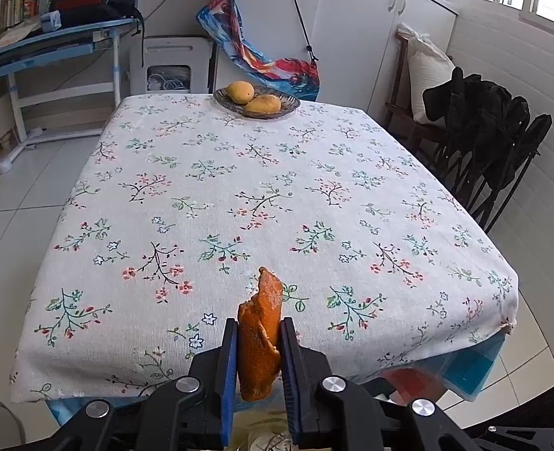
Guess how far pixel (278, 432) is from the lens. A rough figure will do.
Answer:
Maybe 15 inches.
Tell me the distance between the black jacket near (483, 133) and the table near (257, 181). A rough figure will do.
Answer:
roughly 37 inches
Looking from the camera, how much further away is the black jacket near (483, 133) than pixel (377, 345)? A rough figure will do.
Answer:
Around 25 inches, I think.
Any idea how far pixel (133, 45) is from pixel (144, 65)? A rough figure will do.
Answer:
4 inches or so.
the table near (257, 181) vs pixel (133, 45), which is further away
Answer:
The more distant is pixel (133, 45).
Could you work out the distance between pixel (157, 172) and pixel (403, 229)? A rough figure will do.
Answer:
They're about 11 inches apart.
